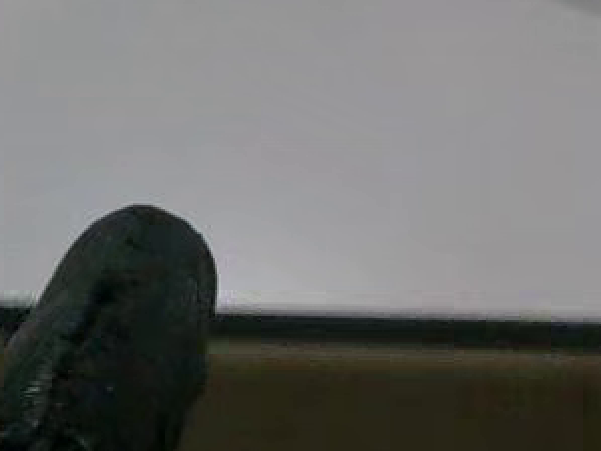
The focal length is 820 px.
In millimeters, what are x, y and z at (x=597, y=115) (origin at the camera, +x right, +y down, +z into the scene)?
(117, -43, 309)

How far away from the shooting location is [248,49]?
38.1cm

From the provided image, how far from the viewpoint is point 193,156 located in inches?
12.61

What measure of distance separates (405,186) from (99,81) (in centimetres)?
16.0

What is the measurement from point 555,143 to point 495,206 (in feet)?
0.144

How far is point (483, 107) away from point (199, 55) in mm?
137

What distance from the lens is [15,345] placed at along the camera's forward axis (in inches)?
2.97

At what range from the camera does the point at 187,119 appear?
1.117 ft

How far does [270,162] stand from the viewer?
1.023 ft

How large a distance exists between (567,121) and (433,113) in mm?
53

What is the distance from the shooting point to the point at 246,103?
345mm

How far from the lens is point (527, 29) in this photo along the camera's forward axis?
36.6 centimetres

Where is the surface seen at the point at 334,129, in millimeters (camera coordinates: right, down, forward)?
(14, -38, 323)

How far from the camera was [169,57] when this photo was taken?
38.3cm

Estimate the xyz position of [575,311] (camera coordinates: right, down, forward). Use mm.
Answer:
(82, 25, 236)

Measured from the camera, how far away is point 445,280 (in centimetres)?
25.3

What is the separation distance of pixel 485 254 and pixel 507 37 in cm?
14.5
